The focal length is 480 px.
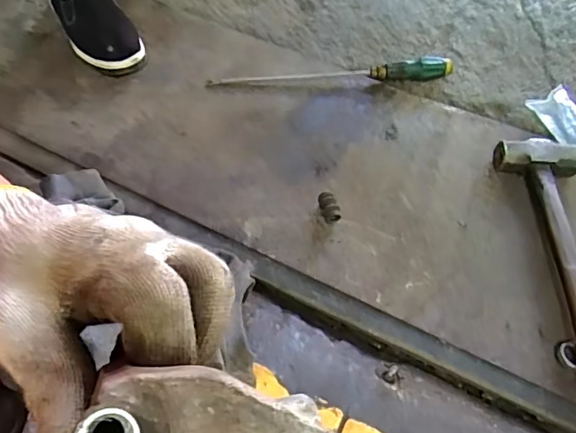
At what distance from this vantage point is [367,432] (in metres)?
0.488

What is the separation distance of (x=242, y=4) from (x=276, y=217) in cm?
47.6

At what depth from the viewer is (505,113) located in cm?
74.8

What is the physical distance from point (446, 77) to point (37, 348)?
73.4 centimetres

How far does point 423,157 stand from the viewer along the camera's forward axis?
2.278ft

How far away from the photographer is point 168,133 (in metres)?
0.708

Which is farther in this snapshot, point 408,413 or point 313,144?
point 313,144

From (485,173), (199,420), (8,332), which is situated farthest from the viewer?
(485,173)

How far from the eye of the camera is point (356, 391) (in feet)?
1.681

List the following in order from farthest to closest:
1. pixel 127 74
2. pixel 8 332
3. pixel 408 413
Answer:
pixel 127 74 → pixel 408 413 → pixel 8 332

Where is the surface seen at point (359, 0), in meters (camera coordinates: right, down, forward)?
(0.129, -0.392, 0.876)

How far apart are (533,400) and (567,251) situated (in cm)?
17.4

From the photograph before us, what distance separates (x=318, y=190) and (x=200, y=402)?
50.9 cm

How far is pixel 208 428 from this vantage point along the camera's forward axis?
0.165 meters

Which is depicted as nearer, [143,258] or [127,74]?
[143,258]

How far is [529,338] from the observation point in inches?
22.15

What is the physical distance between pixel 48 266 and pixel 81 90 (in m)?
0.634

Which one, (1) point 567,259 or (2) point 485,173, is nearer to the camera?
(1) point 567,259

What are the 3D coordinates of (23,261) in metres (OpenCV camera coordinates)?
(-0.115, 0.020, 0.206)

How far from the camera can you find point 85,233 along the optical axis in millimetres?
210

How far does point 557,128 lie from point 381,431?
50.8 centimetres

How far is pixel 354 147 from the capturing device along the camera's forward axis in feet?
2.304

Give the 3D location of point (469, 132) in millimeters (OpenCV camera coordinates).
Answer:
(266, -124, 724)
